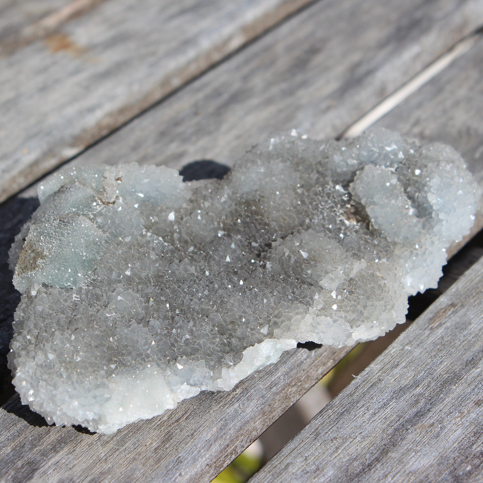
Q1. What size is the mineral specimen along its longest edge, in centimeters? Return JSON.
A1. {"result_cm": 13}

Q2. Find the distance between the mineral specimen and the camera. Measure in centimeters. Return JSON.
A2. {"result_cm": 18}

